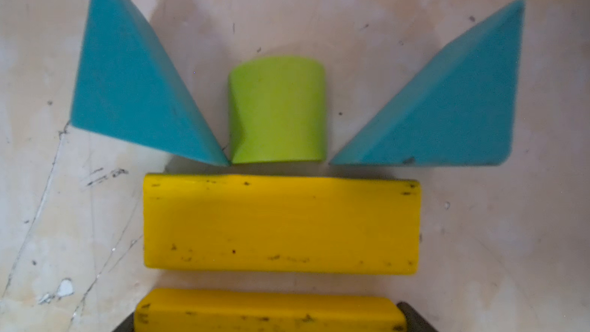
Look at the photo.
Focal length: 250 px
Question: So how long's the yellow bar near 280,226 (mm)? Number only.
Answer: 90

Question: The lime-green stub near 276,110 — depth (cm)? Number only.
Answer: 8.1

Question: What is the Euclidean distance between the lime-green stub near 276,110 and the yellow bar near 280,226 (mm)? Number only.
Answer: 35

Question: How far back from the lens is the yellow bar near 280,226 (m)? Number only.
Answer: 0.083

